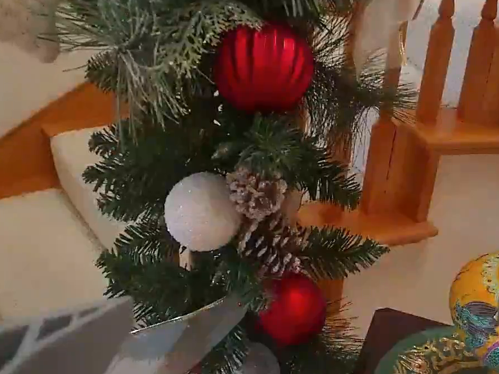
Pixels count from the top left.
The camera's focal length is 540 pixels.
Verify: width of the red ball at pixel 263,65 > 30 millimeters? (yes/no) yes
